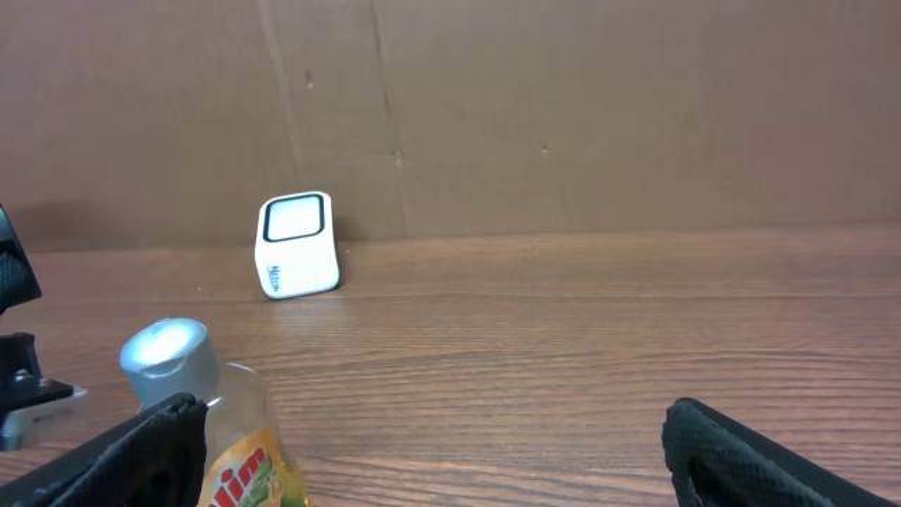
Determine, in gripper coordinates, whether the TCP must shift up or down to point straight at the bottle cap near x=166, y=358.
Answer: down
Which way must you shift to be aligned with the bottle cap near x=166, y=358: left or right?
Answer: left
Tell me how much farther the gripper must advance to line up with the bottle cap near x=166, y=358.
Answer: ~7.4cm
